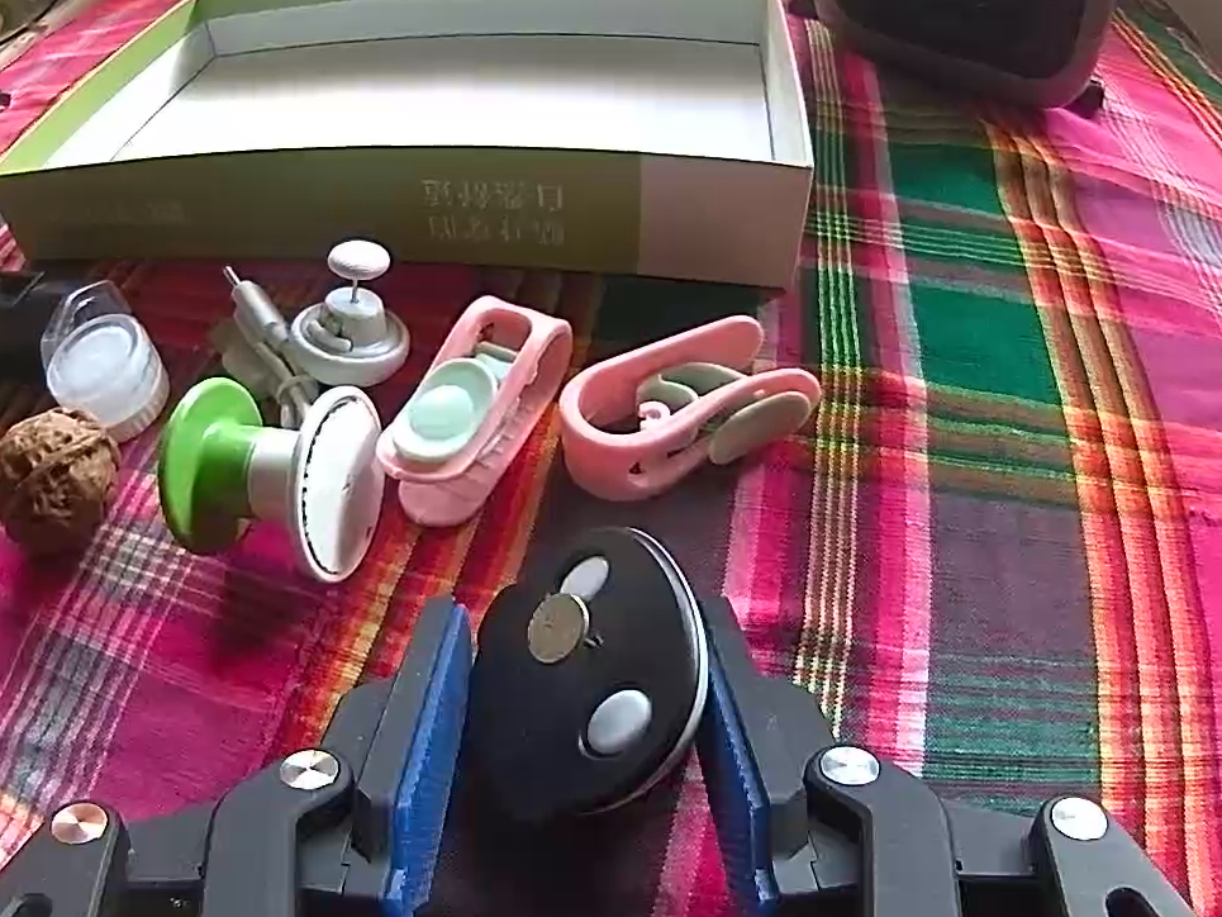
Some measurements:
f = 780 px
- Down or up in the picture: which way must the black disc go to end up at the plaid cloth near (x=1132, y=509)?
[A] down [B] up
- [B] up
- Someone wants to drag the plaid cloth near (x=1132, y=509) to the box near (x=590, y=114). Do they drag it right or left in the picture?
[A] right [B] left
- [B] left
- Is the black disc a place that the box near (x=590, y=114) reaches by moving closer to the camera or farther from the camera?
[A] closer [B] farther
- [A] closer
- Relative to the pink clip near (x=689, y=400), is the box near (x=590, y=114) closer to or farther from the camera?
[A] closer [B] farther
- [B] farther
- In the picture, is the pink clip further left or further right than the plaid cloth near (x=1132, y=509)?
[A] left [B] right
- [A] left
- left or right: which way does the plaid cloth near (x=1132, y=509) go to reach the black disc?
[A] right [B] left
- [B] left
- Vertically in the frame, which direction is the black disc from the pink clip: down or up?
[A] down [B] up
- [A] down
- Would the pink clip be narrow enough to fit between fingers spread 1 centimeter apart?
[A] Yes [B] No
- [B] No
